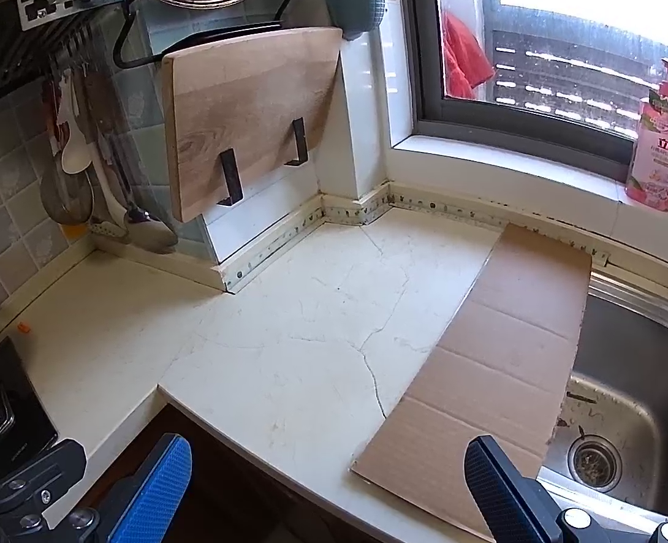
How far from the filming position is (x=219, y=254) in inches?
22.92

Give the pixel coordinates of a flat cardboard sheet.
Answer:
[489, 363]

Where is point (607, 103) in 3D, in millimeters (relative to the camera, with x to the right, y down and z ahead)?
(577, -396, 600)

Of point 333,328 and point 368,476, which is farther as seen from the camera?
point 333,328

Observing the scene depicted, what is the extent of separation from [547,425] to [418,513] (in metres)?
0.174

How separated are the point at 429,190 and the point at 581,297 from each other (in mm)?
369

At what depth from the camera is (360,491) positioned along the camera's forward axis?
1.049 feet

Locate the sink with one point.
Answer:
[661, 412]

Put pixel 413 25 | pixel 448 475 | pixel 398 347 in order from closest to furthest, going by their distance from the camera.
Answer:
pixel 448 475 < pixel 398 347 < pixel 413 25

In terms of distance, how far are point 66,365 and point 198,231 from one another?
32.5 centimetres

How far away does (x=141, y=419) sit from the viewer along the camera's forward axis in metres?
0.434

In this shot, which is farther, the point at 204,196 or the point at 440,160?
the point at 440,160

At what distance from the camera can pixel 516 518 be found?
7.6 centimetres

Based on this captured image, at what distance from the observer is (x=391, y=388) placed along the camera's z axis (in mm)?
416

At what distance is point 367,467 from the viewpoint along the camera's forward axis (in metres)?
0.335

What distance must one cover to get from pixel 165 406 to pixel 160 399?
14 mm

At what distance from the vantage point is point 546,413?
354 millimetres

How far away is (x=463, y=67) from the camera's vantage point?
0.747 metres

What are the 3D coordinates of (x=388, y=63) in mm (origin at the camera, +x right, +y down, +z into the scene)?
(107, -418, 666)
